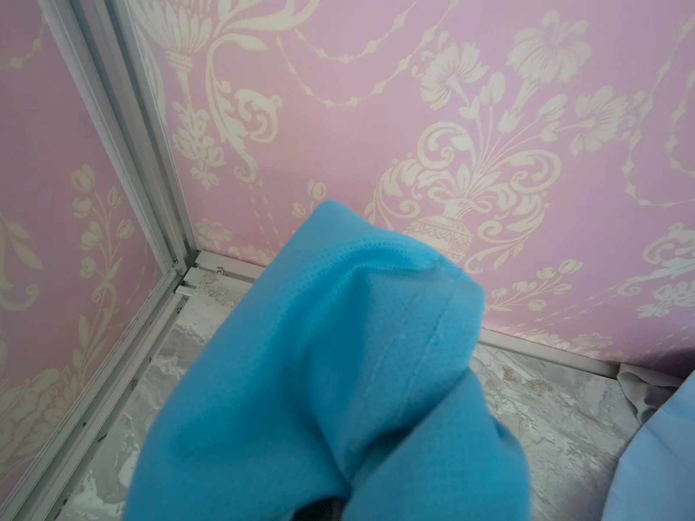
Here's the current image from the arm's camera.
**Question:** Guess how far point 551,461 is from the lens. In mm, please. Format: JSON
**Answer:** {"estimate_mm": 333}

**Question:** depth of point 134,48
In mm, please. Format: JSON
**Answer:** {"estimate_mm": 243}

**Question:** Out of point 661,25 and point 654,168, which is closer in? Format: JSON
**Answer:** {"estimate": "point 661,25"}

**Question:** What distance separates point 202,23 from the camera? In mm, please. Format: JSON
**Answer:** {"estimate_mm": 226}

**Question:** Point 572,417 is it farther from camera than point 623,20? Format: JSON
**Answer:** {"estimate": true}

